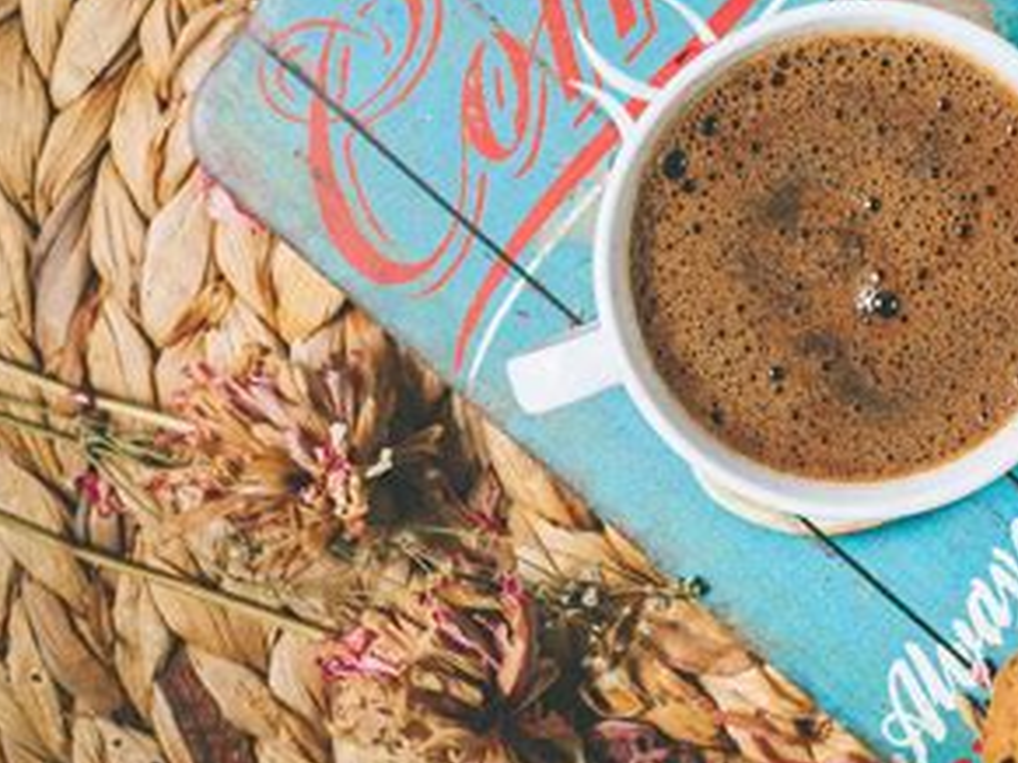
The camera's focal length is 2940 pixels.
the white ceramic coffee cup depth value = 46 cm
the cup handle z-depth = 48 cm
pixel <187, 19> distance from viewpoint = 53 cm
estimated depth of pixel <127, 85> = 53 cm
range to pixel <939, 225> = 48 cm
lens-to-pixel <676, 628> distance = 52 cm
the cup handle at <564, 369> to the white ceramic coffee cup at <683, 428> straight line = 3 cm
